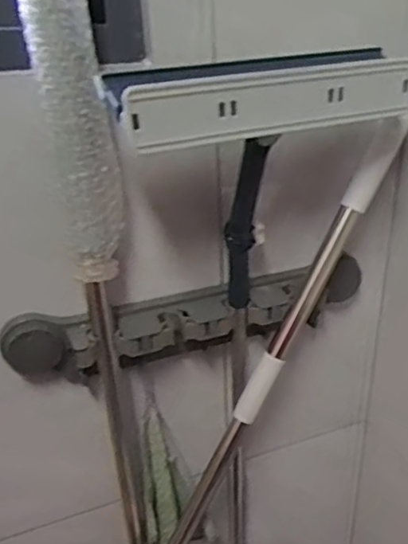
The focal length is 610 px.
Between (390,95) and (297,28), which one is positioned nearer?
(390,95)

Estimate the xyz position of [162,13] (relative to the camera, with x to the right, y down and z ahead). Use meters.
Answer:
(-0.036, -0.239, 0.609)

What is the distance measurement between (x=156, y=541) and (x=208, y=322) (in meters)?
0.339

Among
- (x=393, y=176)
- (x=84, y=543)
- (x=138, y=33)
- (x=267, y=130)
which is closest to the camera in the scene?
(x=267, y=130)

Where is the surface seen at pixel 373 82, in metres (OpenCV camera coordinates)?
(0.153, -0.168, 0.556)

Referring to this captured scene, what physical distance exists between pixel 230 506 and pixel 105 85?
2.042ft

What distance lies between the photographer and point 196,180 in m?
0.743

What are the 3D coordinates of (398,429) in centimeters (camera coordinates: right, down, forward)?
(31.0, 25.1, 92.5)

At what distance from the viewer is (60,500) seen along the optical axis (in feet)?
2.692

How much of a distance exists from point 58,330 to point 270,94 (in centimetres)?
32.7

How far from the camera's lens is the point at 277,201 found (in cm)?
76.9

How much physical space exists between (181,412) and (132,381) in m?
0.162

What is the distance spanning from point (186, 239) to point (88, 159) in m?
0.212

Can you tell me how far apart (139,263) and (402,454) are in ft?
1.814

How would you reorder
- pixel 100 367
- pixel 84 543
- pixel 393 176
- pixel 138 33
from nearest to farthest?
pixel 138 33, pixel 100 367, pixel 393 176, pixel 84 543

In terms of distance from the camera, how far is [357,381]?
2.932 feet

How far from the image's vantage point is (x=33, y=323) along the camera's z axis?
64.7 cm

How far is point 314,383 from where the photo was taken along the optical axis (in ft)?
2.834

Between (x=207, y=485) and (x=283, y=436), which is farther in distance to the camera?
(x=283, y=436)

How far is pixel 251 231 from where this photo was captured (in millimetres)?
654

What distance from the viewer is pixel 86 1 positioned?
1.837ft

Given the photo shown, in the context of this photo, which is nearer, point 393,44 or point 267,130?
point 267,130

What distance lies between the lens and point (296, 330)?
70.2 cm
